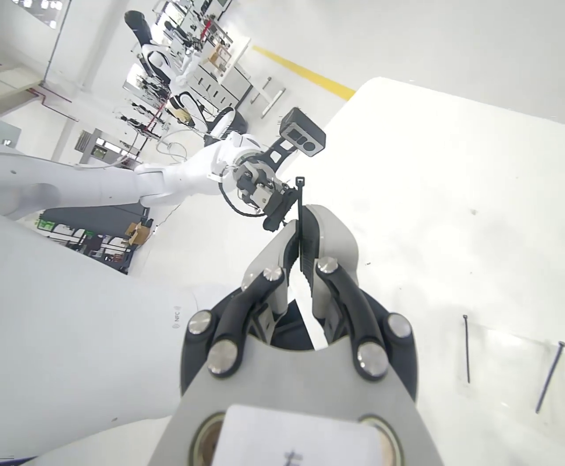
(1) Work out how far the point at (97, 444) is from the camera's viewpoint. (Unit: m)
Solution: 1.31 meters
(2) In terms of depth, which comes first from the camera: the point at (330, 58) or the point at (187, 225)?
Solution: the point at (330, 58)
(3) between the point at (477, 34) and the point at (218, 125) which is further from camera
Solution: the point at (218, 125)
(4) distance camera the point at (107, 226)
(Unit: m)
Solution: 3.96 meters
